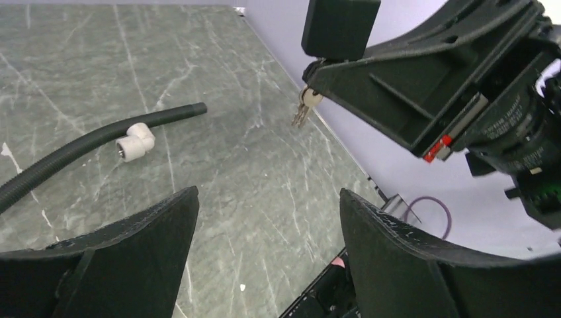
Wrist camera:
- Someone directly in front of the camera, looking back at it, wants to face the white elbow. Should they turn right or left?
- right
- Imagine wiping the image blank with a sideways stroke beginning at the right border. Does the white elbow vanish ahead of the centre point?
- no
